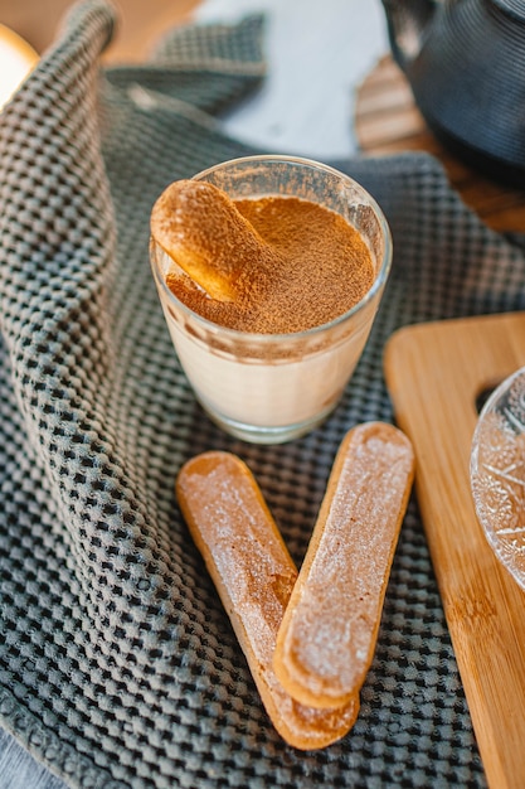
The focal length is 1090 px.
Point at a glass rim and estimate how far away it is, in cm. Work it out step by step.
Position in the image: (311, 330)
Edge pixels: (178, 308), (384, 217)
Size in pixels = √((384 - 178)² + (308 - 217)²) = 225 px
Physical size ≈ 7.2 cm
Depth = focal length · physical size / size in pixels = 1090 · 7.2 / 225 = 34.9 cm
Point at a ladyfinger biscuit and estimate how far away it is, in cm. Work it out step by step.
Position in the image: (252, 585)
Edge pixels: (204, 454), (315, 746)
Size in pixels = √((315 - 204)² + (746 - 454)²) = 312 px
Physical size ≈ 10.1 cm
Depth = focal length · physical size / size in pixels = 1090 · 10.1 / 312 = 35.3 cm
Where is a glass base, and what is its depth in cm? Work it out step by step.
Position in the image: (267, 431)
Edge pixels: (210, 419), (317, 426)
Size in pixels = √((317 - 210)² + (426 - 419)²) = 107 px
Physical size ≈ 3.9 cm
Depth = focal length · physical size / size in pixels = 1090 · 3.9 / 107 = 39.7 cm
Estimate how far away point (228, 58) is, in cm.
52.5
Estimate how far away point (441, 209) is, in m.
0.428
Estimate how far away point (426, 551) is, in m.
0.376
